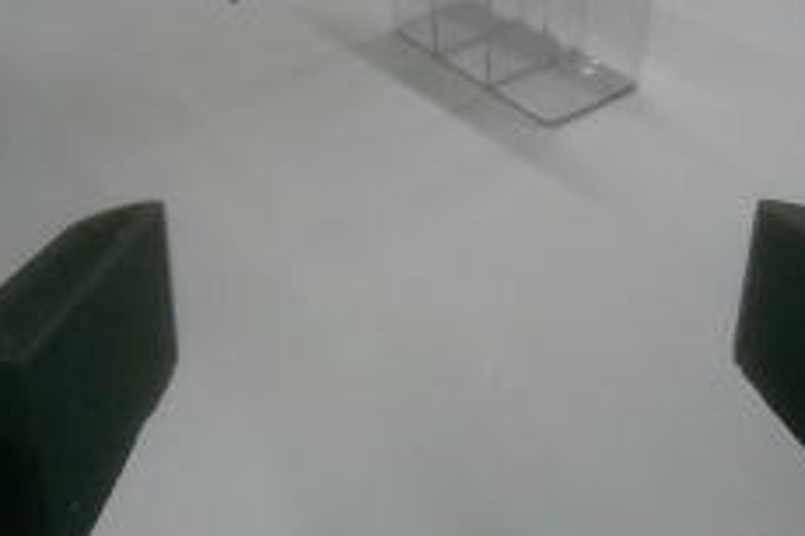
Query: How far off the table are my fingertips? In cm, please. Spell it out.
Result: twelve centimetres
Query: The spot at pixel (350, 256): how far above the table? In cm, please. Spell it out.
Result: zero centimetres
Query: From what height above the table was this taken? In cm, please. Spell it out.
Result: twenty centimetres
